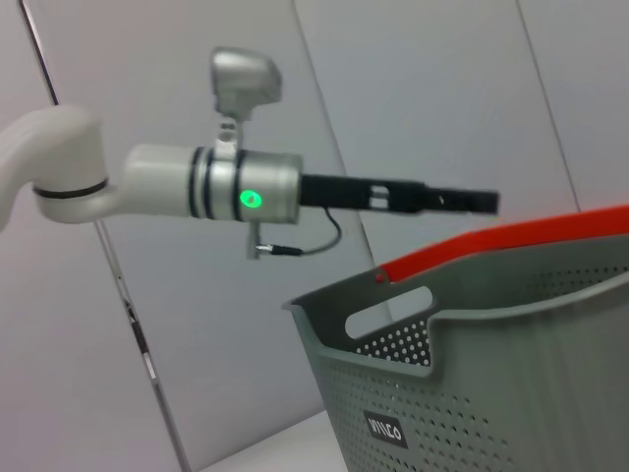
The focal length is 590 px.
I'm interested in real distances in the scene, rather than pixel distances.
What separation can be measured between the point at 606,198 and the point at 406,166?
0.29 m

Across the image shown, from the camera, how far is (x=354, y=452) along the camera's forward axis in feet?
1.73

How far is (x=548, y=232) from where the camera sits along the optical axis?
582 millimetres

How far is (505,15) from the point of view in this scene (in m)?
0.59

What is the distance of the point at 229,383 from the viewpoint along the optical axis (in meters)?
0.83

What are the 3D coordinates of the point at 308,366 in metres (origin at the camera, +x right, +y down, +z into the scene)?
(-0.018, 0.189, 0.875)

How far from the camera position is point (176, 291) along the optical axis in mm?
815

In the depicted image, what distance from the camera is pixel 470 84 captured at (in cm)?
65.1

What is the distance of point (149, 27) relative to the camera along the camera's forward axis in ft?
2.69

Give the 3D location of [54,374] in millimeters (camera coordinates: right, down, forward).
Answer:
(-334, 172, 757)

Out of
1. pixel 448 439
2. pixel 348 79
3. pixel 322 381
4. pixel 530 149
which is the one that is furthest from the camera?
pixel 348 79

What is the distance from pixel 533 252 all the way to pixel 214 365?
454mm

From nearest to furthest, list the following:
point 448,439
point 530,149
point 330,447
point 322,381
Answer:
1. point 448,439
2. point 322,381
3. point 530,149
4. point 330,447

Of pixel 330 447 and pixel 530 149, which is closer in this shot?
pixel 530 149

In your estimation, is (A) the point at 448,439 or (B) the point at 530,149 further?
(B) the point at 530,149

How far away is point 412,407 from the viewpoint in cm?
39.4

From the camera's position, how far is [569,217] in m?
0.56

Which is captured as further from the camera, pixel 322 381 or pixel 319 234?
pixel 319 234

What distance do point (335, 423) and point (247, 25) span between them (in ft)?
1.95

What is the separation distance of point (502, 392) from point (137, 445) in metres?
0.61

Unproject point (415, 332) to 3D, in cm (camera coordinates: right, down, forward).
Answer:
(10.4, 10.4, 65.0)

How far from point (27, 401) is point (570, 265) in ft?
2.13

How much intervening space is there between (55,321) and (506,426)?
0.62 metres
